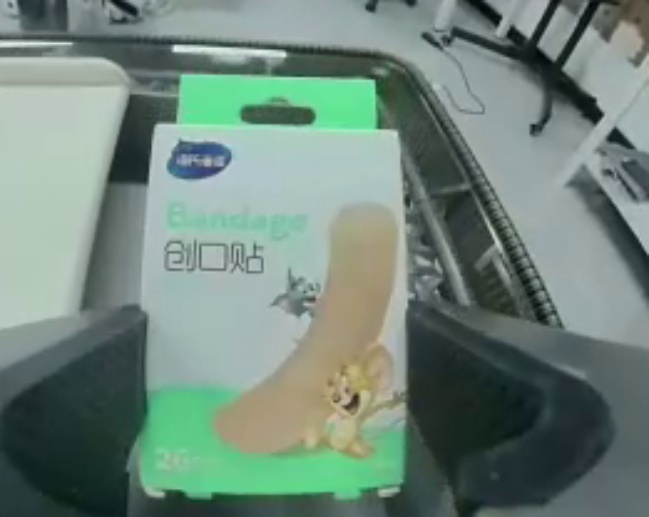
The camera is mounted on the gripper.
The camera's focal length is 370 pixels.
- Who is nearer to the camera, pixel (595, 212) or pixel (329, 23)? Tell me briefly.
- Of pixel (595, 212) and pixel (329, 23), the camera is closer to pixel (595, 212).
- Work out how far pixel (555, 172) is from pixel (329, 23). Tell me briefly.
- distance from pixel (555, 172) to pixel (329, 23) is roughly 1.24 m
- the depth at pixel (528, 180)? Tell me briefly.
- Pixel (528, 180) lies at roughly 1.30 m from the camera.
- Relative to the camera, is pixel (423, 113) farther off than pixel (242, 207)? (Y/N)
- Y.
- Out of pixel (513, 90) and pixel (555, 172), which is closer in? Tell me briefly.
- Between pixel (513, 90) and pixel (555, 172), the lens is nearest to pixel (555, 172).
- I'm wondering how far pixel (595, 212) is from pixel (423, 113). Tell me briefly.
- The segment joining pixel (423, 113) and pixel (595, 212) has a length of 1.34 m.
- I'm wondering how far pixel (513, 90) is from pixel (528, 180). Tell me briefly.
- distance from pixel (528, 180) to pixel (513, 90) is roughly 0.63 m
